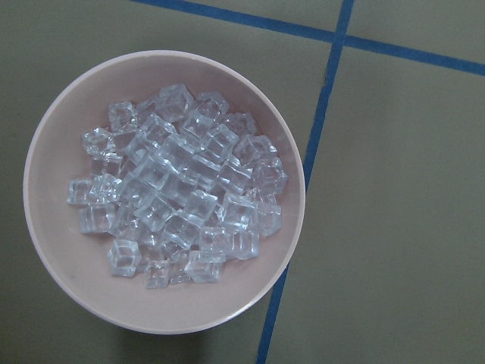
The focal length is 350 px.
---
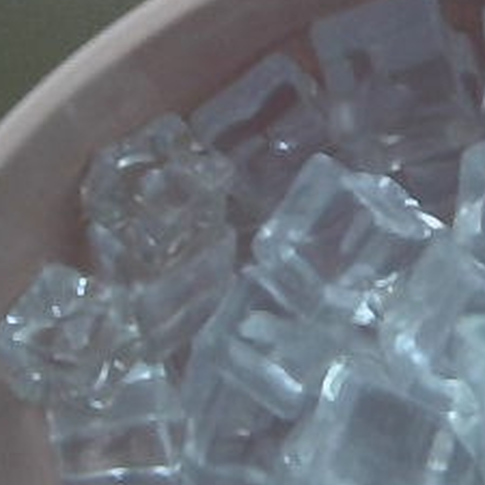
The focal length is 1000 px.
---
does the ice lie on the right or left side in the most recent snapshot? left
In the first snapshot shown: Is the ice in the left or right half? left
